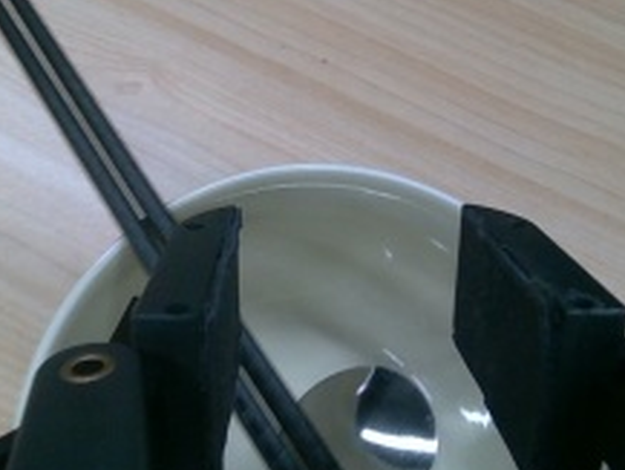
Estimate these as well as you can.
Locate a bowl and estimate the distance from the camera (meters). (321, 240), 0.159 m
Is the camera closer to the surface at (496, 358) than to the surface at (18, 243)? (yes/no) Yes.
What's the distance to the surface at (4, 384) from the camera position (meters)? 0.179 m.
